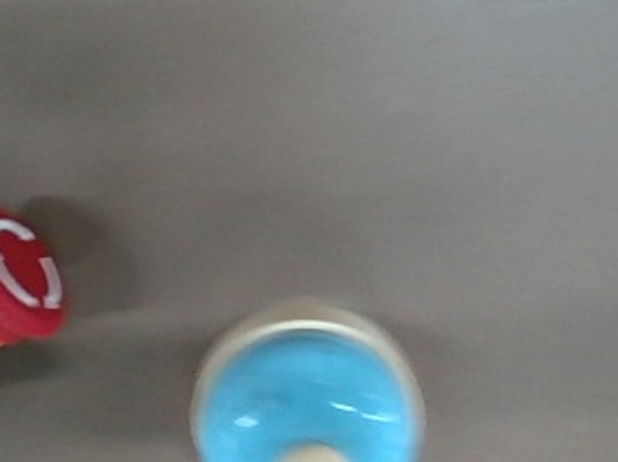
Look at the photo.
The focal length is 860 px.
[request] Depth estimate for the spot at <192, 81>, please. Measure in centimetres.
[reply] 22.6 cm.
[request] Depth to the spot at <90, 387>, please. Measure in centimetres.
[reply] 24.9 cm.
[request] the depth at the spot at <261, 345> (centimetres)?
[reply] 23.1 cm.
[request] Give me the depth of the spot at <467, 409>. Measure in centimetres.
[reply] 25.5 cm.
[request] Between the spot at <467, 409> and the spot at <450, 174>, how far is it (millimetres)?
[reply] 71 mm.
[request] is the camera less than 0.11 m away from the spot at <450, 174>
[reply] No.
